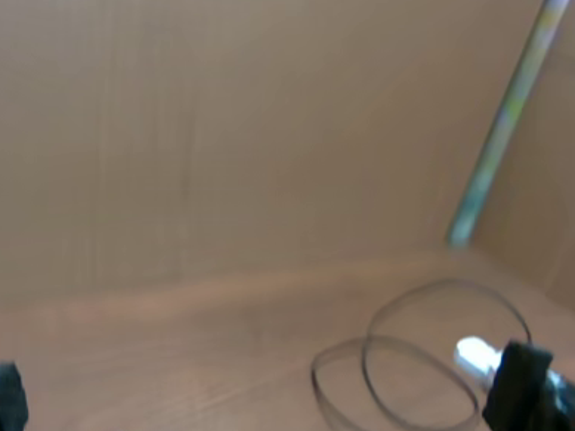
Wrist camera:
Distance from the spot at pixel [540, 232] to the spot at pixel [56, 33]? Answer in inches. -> 39.6 inches.
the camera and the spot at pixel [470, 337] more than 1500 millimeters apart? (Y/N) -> N.
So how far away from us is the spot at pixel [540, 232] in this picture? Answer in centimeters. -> 108.5 centimeters.
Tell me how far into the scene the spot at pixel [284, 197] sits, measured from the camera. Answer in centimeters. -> 88.3 centimeters.
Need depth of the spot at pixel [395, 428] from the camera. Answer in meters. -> 0.656 meters.
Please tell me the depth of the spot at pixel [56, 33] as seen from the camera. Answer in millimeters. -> 574 millimeters.
